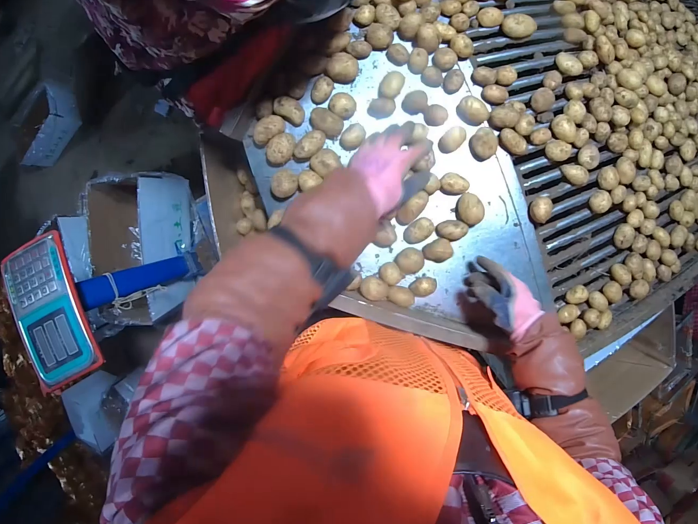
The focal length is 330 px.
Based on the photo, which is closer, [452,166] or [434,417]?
[434,417]

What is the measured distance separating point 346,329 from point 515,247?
0.326 meters

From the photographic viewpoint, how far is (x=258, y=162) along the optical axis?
1.781 feet

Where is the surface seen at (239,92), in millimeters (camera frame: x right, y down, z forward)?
(-178, -254, 438)

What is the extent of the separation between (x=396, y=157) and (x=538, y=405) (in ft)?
1.301

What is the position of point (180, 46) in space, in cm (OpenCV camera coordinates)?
(-21.0, -24.3, 28.7)

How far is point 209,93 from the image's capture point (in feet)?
1.412

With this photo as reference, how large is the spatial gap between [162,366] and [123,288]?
50.5cm

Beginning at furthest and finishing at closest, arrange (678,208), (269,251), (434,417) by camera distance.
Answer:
(678,208), (269,251), (434,417)

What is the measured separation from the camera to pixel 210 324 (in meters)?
0.265

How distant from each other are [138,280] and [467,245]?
716 millimetres

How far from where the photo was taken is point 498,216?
0.523 meters

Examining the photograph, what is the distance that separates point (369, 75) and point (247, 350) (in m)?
0.478

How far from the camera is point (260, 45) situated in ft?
1.296

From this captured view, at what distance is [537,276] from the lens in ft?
1.739

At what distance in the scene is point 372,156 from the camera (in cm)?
44.6

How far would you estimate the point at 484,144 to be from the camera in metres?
0.469

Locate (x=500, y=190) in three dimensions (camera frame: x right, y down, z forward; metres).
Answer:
(0.260, -0.123, 0.516)

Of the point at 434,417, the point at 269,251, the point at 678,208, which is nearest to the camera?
the point at 434,417

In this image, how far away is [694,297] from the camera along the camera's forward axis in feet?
2.039

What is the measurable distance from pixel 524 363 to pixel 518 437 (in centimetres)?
19.3

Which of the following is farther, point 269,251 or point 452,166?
point 452,166
